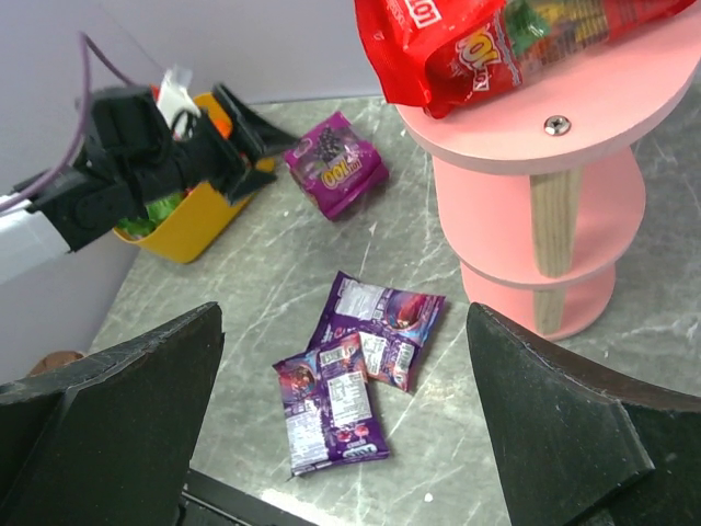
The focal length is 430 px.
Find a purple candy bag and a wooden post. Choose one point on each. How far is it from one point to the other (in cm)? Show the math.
Purple candy bag: pixel (334, 430), depth ≈ 53.9 cm
Wooden post: pixel (553, 191), depth ≈ 26.1 cm
Gap in the image plane ≈ 29.5 cm
Depth gap = 53.9 - 26.1 = 27.8 cm
Straight-line distance = √(gap in the image plane² + depth gap²) = √(29.5² + 27.8²) = 40.5 cm
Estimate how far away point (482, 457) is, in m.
0.494
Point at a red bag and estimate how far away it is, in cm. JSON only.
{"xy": [441, 55], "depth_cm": 22.5}
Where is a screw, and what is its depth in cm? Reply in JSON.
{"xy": [559, 125], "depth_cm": 23.0}
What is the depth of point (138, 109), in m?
0.410
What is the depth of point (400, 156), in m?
0.740
